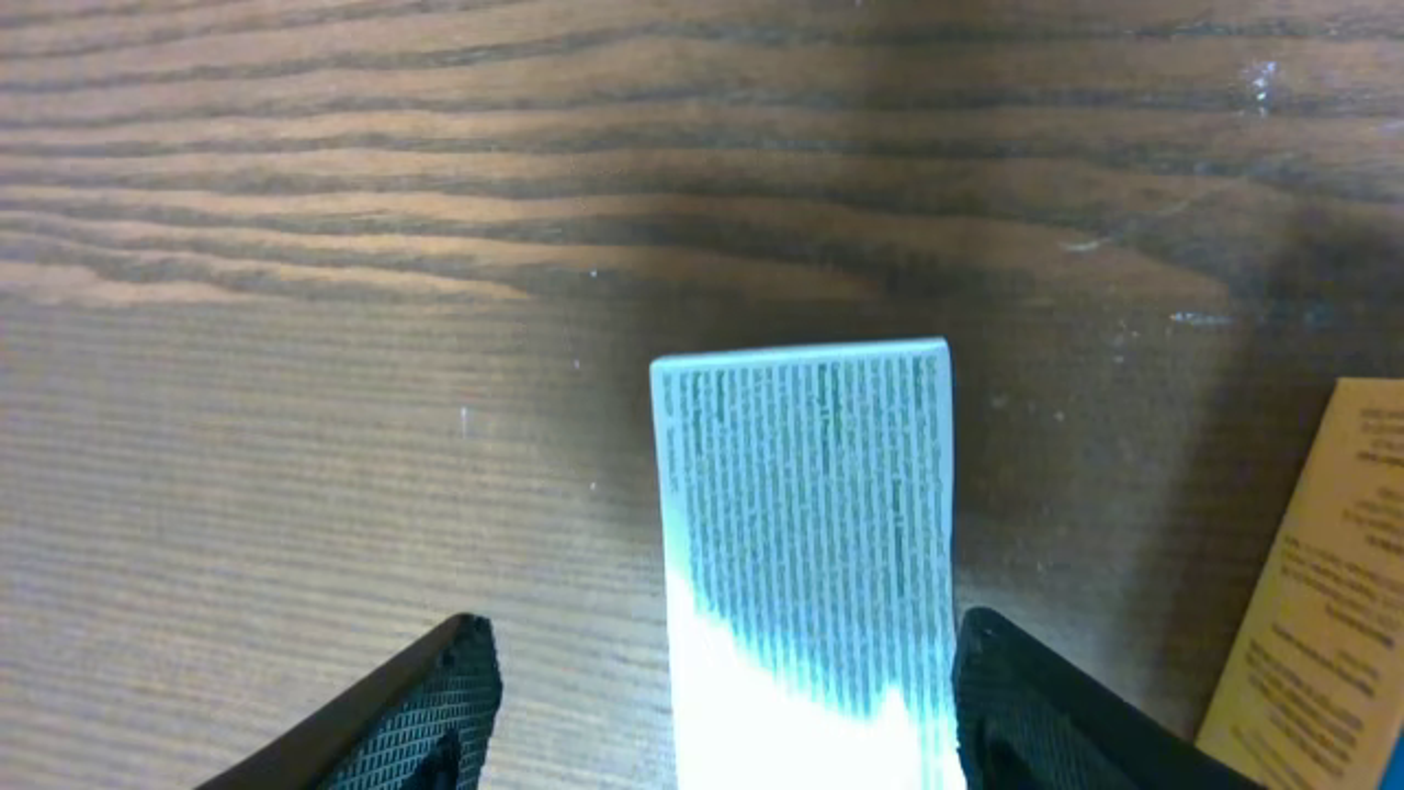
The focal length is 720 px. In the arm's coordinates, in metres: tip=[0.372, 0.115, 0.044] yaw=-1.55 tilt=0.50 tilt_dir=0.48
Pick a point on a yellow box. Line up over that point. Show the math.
Yellow box: pixel (1304, 720)
Going straight down, the gripper lands at: (737, 597)
Offset right in the picture ≈ 0.084 m
Offset up in the picture ≈ -0.013 m
Picture right, in the arm's axes = (cos(yaw), sin(yaw)) = (cos(-1.55), sin(-1.55)) = (0.021, -1.000)
Picture up, in the arm's axes = (-sin(yaw), cos(yaw)) = (1.000, 0.021)
Move = offset right × picture right + offset up × picture up = 0.084 × (0.021, -1.000) + (-0.013) × (1.000, 0.021) = (-0.011, -0.084) m
Target = tip + move = (0.372, 0.115) + (-0.011, -0.084) = (0.361, 0.031) m
Distance to move = √((-0.011)² + (-0.084)²) = 0.085 m
Lined up to begin with (within 0.02 m)? 0.085 ≥ 0.02, so no
